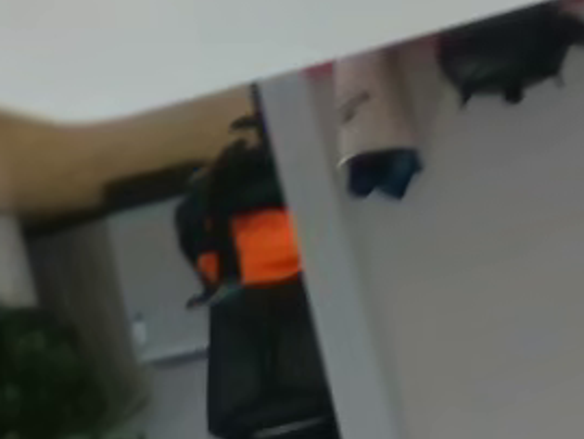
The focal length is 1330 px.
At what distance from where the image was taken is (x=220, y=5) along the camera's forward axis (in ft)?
1.623

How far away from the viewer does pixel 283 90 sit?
149.6 cm

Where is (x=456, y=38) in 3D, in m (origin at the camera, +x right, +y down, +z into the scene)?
(0.165, -0.181, 1.334)

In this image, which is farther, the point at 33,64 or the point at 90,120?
the point at 90,120

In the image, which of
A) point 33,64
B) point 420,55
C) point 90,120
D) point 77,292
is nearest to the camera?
point 33,64

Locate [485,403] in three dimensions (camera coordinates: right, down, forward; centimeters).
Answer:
(21.0, 19.9, 142.7)

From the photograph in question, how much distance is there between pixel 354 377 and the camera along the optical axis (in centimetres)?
148.5

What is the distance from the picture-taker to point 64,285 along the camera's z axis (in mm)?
4824

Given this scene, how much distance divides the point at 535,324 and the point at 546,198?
0.443ft

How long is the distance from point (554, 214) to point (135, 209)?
3411 millimetres

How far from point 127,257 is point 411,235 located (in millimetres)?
3349

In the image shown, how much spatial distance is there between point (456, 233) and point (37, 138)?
248.6 cm

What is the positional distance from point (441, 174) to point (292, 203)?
0.588 feet

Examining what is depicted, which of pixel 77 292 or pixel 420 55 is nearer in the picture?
pixel 420 55

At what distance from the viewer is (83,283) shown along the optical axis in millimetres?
4790

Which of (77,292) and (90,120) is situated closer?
(90,120)

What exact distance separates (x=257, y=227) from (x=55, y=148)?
1020 mm

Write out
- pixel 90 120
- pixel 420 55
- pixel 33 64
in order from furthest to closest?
pixel 420 55
pixel 90 120
pixel 33 64

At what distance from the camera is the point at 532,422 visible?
1409mm

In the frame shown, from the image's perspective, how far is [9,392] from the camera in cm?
446.3

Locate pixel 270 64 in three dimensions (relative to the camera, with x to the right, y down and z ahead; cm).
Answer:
(-0.9, -6.9, 59.5)

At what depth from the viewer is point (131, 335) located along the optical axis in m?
4.729

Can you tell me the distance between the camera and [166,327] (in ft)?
15.352
